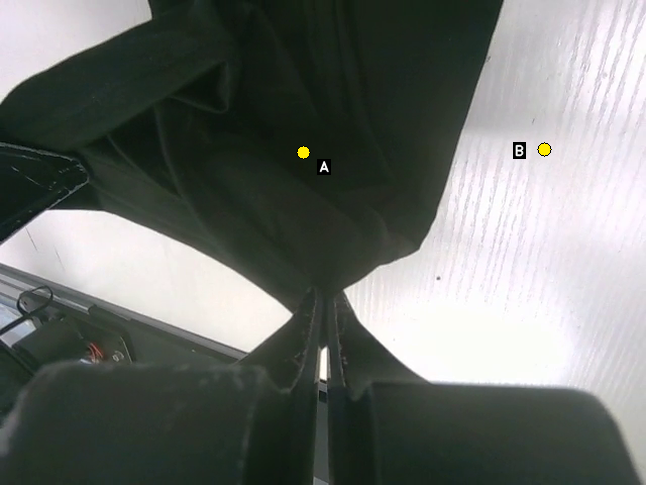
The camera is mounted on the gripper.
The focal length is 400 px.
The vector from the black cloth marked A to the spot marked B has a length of 12.7cm.
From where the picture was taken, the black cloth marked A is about 22.4cm away.
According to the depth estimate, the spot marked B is 19.0cm from the camera.
